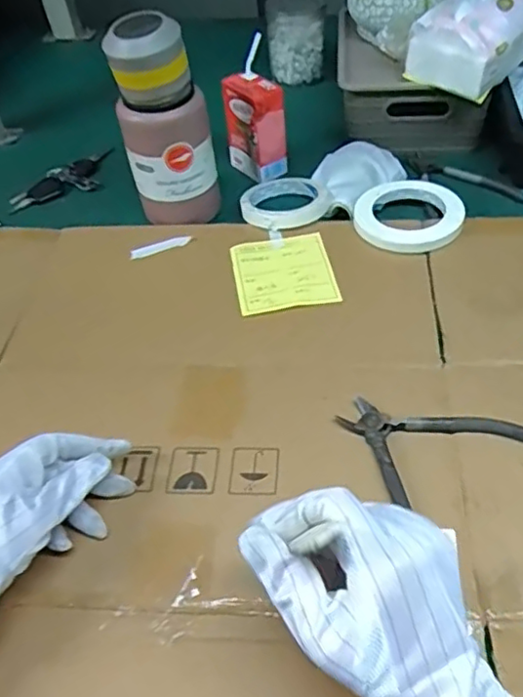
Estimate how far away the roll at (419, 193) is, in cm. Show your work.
Edges: (352, 217), (465, 217)
Physical span ≈ 11.9 cm
Apparent span = 465 - 352 = 113 px
Focal length ≈ 620 px
Depth = focal length × physical span / apparent span = 620 × 11.9 / 113 = 65.3 cm
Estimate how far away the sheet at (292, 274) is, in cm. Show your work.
Edges: (235, 284), (333, 268)
Physical span ≈ 9.9 cm
Apparent span = √((333 - 235)² + (284 - 268)²) = 99 px
Depth = focal length × physical span / apparent span = 620 × 9.9 / 99 = 62.0 cm
